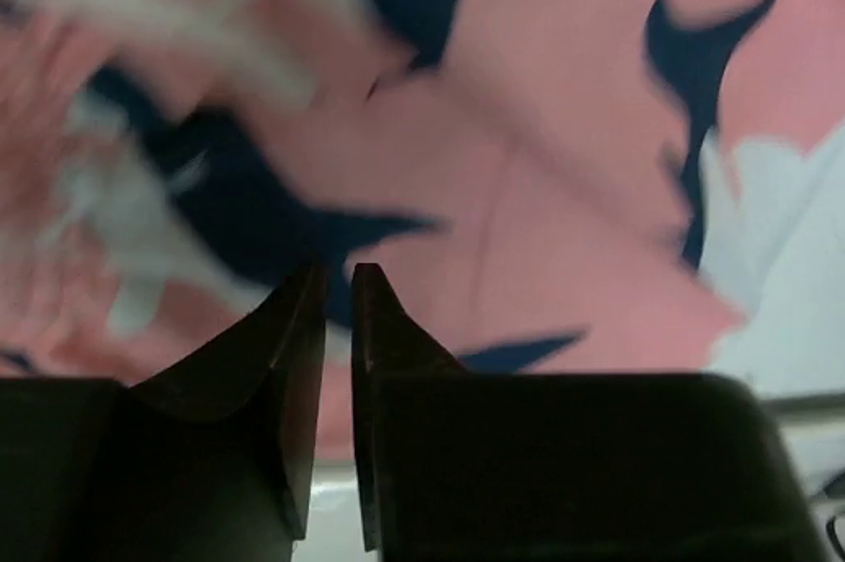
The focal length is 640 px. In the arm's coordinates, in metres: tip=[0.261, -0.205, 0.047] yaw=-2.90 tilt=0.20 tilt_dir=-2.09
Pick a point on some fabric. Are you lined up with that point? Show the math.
Fabric: pixel (554, 133)
Where the gripper would land: (330, 212)
Gap right in the image ≈ 0.058 m
Gap up in the image ≈ 0.017 m
Image right, in the arm's axes = (cos(yaw), sin(yaw)) = (cos(-2.90), sin(-2.90)) = (-0.971, -0.239)
Image up, in the arm's axes = (-sin(yaw), cos(yaw)) = (0.239, -0.971)
Move = gap right × image right + gap up × image up = 0.058 × (-0.971, -0.239) + 0.017 × (0.239, -0.971) = (-0.052, -0.030) m
New position = tip + move = (0.261, -0.205) + (-0.052, -0.030) = (0.209, -0.235) m
Distance to move = √((-0.052)² + (-0.030)²) = 0.060 m
Lined up (within 0.02 m)? 0.060 ≥ 0.02, so no
